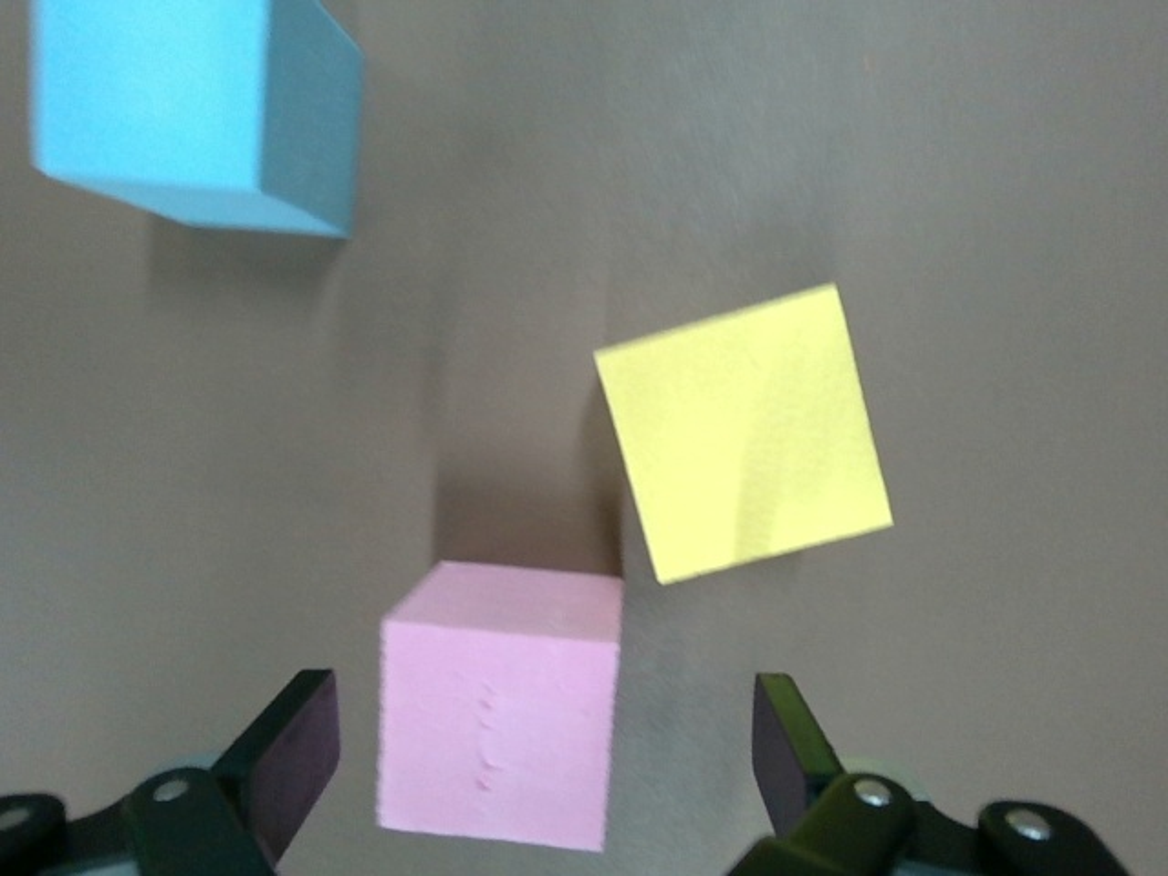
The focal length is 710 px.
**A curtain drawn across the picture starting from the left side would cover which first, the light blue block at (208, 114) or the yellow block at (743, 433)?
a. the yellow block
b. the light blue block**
b. the light blue block

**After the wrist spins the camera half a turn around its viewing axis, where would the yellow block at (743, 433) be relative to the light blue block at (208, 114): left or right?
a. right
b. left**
b. left

